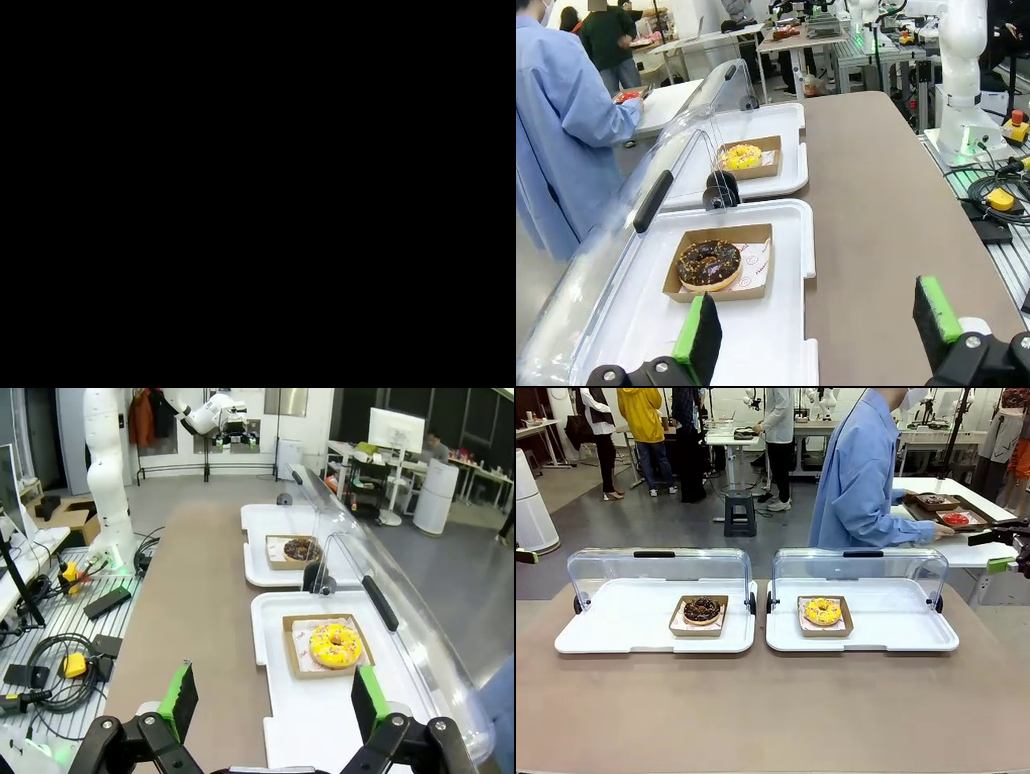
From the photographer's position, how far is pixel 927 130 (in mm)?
1105

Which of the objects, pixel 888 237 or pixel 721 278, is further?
pixel 888 237

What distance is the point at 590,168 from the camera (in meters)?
0.892

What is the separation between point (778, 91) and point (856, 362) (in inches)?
163.20

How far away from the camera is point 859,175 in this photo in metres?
0.688

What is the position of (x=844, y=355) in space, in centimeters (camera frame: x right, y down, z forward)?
(8.0, 18.2, 37.9)

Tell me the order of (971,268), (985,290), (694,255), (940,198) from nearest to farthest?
(985,290) → (971,268) → (694,255) → (940,198)

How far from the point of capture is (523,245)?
89.76 inches

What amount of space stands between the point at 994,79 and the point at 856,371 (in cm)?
251.1

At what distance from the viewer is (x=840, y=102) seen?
1.034 m

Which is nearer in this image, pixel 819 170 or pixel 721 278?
pixel 721 278

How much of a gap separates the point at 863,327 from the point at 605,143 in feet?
2.519

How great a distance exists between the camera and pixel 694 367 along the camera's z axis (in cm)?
10.3

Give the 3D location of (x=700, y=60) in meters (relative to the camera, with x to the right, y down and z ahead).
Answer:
(-0.789, -1.415, 3.724)

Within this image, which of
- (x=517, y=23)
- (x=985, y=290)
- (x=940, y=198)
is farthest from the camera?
(x=517, y=23)

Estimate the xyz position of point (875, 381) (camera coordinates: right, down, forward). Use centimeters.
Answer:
(10.7, 20.1, 34.4)

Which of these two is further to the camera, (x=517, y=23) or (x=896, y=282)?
(x=517, y=23)

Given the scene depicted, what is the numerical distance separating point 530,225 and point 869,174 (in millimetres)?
925

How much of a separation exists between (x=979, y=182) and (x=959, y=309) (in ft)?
1.753

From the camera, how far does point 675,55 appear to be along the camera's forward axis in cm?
379.5

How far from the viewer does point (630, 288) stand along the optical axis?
521 mm

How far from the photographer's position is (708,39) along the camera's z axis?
10.837 ft

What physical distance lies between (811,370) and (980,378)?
28.7cm
